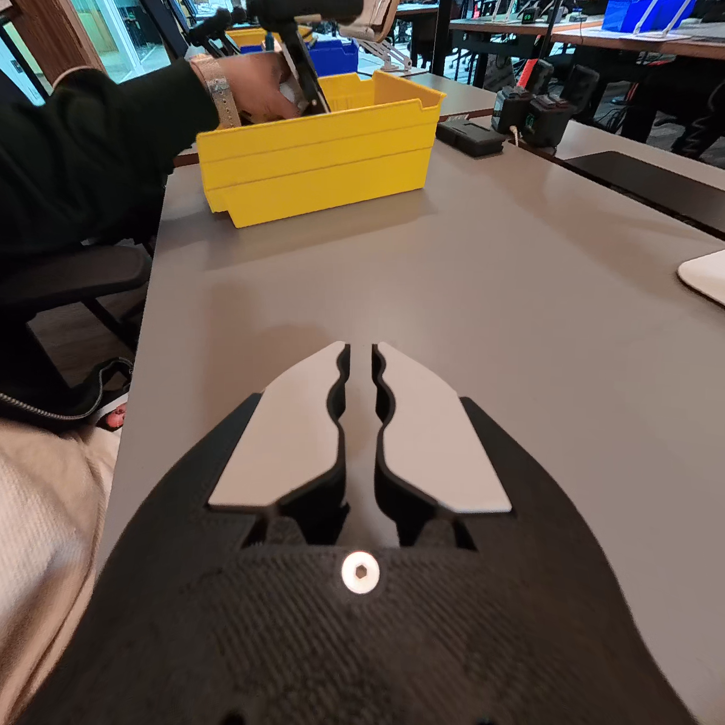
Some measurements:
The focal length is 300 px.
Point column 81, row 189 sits 31.1 cm from the camera.
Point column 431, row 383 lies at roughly 10.3 cm from the camera.
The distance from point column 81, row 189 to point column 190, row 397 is 27.2 cm.
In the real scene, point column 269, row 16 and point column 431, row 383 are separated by 46.4 cm, point to point.
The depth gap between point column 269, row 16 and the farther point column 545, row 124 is 15.6 cm.
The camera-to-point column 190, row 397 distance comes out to 22.6 cm.
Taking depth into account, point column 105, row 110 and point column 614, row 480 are 52.5 cm apart.
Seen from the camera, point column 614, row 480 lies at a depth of 17.4 cm.
